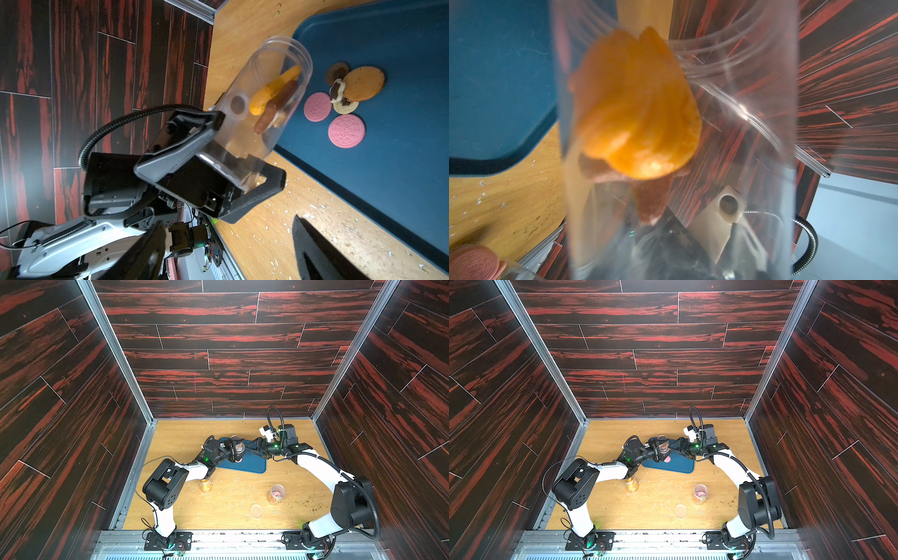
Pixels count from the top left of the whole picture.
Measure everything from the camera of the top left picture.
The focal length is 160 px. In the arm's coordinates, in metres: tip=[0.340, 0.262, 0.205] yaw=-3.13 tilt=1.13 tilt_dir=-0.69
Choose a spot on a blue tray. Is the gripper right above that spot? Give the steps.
Blue tray: pixel (400, 133)
Going straight down, the gripper lands at: (362, 197)
Gap right in the image ≈ 0.042 m
Gap up in the image ≈ 0.069 m
Image right, in the arm's axes = (cos(yaw), sin(yaw)) = (cos(-3.13), sin(-3.13)) = (-1.000, -0.012)
Image up, in the arm's axes = (-sin(yaw), cos(yaw)) = (0.012, -1.000)
Move = gap right * image right + gap up * image up = 0.042 * (-1.000, -0.012) + 0.069 * (0.012, -1.000) = (-0.041, -0.070) m
Goal = tip + move = (0.340, 0.262) + (-0.041, -0.070) = (0.299, 0.192) m
Distance to move = sqrt((-0.041)^2 + (-0.070)^2) = 0.081 m
Lined up (within 0.02 m)? 0.081 >= 0.02, so no
